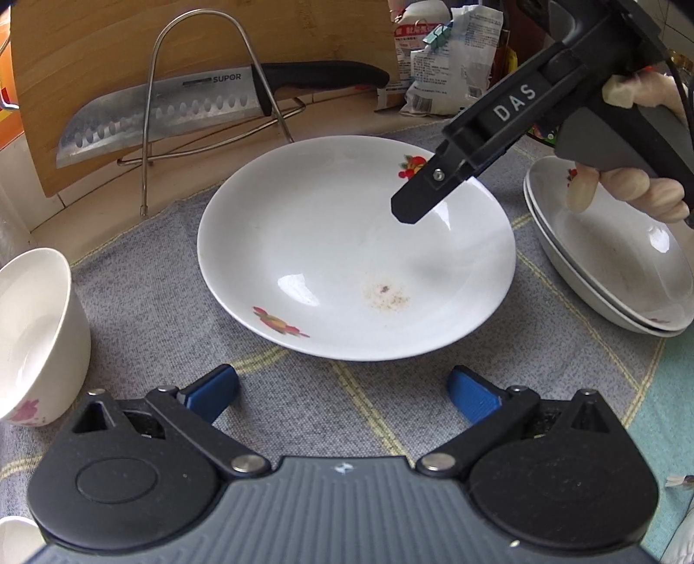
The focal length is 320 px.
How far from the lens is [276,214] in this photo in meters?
0.206

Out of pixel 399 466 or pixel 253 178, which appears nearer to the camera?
pixel 399 466

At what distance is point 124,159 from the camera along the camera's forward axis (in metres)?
0.209

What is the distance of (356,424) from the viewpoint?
5.45 inches

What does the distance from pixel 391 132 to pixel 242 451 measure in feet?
1.039

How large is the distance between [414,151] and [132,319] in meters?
0.225

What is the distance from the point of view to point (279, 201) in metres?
0.210

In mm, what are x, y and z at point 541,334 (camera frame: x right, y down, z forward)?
(116, 26, 165)

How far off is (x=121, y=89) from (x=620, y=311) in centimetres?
36.6

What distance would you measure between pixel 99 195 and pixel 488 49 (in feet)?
1.510

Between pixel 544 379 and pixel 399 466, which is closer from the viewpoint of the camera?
pixel 399 466

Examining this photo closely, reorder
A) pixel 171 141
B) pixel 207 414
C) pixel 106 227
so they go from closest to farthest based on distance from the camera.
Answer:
pixel 207 414 → pixel 106 227 → pixel 171 141

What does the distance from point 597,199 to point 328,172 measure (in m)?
0.251

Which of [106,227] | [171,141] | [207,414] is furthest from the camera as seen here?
[171,141]

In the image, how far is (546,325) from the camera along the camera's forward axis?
6.65 inches

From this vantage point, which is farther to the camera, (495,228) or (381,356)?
(495,228)

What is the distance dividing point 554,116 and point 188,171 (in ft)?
0.954

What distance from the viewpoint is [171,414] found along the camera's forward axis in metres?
0.079

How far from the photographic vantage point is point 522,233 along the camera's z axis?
0.215 metres

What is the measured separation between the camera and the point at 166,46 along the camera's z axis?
0.538 ft

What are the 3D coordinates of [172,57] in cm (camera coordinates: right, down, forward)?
(-13.0, -17.7, 17.2)

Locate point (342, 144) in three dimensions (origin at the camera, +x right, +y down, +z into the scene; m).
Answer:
(-0.001, -0.109, 0.225)

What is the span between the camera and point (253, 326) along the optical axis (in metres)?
0.129
